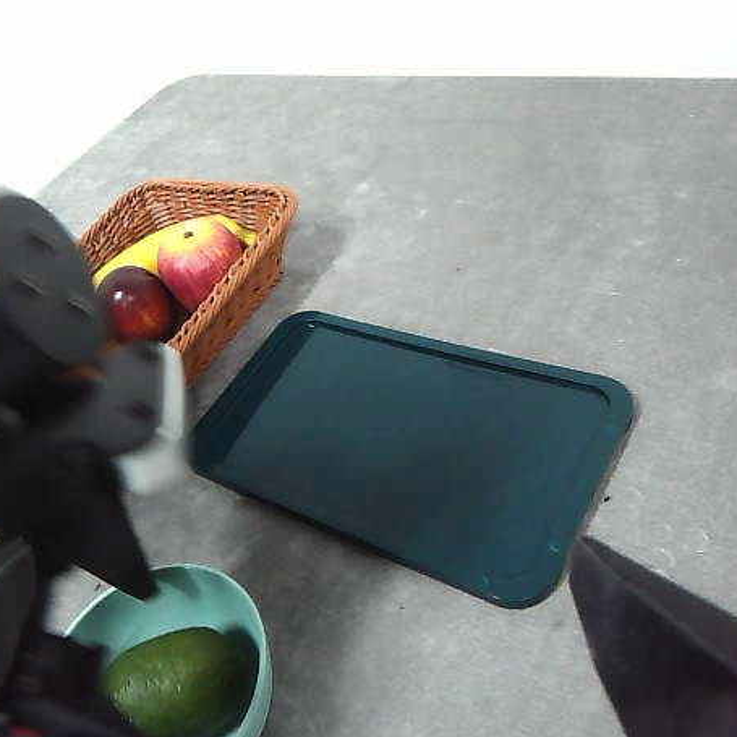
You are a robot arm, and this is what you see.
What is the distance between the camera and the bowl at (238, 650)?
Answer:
377 mm
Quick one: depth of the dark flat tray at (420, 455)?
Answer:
462 mm
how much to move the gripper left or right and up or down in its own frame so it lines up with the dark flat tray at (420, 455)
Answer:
75 mm to the right; 136 mm down
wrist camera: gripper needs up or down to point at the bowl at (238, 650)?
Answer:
Down
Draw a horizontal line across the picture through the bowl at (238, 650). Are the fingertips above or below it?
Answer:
Above
